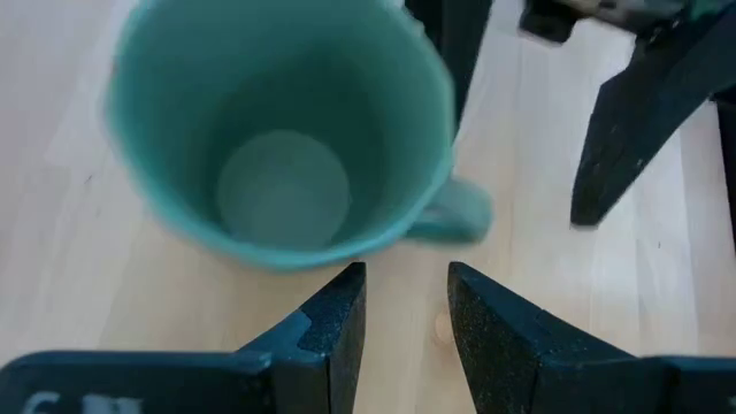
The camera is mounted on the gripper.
the green mug at <277, 138> distance from lens: 188 mm
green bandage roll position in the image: no green bandage roll visible
the spot at <230, 159> z distance from camera: 178 mm
sensor-to-spot at <133, 220> distance: 167 mm
